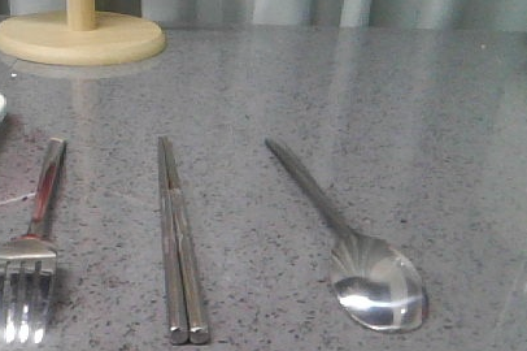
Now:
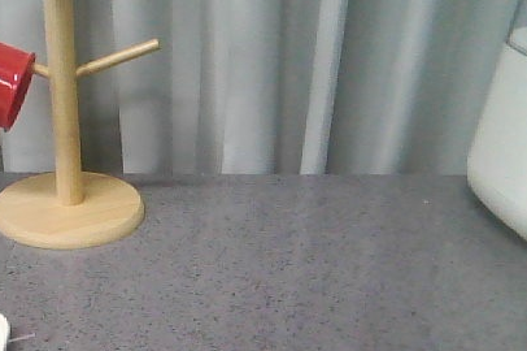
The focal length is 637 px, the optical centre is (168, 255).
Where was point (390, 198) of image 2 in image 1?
[443, 44]
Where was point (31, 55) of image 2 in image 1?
out of view
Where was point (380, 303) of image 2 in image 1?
[441, 111]
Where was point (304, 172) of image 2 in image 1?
[344, 25]
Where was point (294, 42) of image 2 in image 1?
out of view
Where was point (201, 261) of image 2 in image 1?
[230, 78]
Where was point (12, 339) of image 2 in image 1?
[9, 121]
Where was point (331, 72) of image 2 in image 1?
out of view
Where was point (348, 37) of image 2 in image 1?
out of view
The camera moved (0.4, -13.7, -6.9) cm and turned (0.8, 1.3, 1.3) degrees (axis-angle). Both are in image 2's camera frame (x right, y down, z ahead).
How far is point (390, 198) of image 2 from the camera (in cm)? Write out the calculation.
Same point in image 1: (443, 44)
Lens distortion: small
With the camera's turn undone = (443, 44) rotated by (-0.8, -1.3, -1.3) degrees = (420, 50)
Disparity in y = 50 − 198 = -148 px
Pixels from centre = 50 − 255 = -205 px
Depth = (focal length × move down − pixels from centre × move ahead) / disparity = (637 × (-13.7) − (-205) × (-6.9)) / (-148) = (-8726.9 − 1414.5) / (-148) = -10141.4 / (-148) = 68.5 cm
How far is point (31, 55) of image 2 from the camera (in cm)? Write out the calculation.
Same point in image 1: out of view, so can't triangulate
Estimated depth ≈ 56.7 cm
